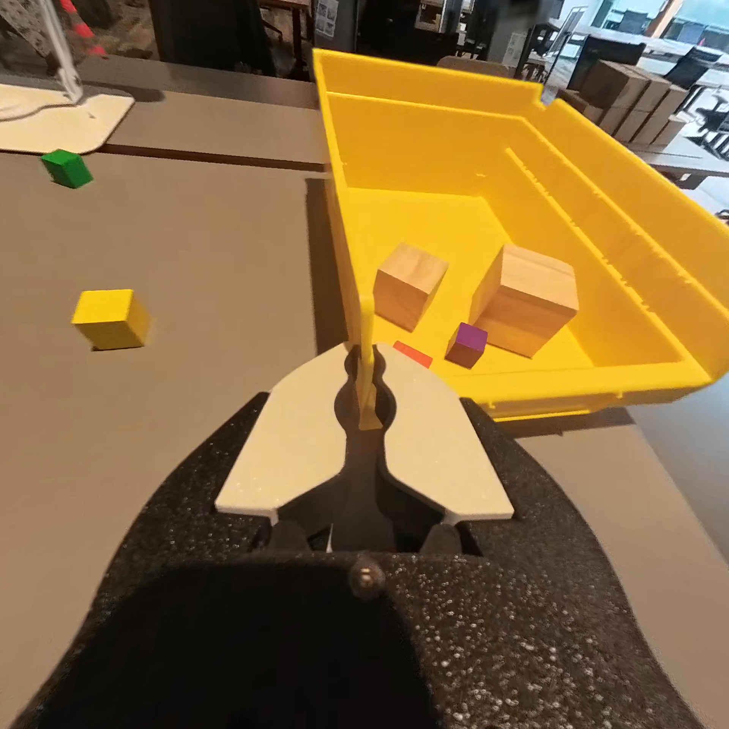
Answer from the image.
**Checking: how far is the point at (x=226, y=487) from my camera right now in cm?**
6.6 cm

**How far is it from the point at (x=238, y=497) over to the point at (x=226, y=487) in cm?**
0.4 cm

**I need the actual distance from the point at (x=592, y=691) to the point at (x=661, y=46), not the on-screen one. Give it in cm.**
798.0 cm

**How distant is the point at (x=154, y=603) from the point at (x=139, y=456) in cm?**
13.9 cm

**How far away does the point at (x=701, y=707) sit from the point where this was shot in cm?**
13.4 cm

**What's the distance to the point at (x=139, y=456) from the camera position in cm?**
15.8 cm

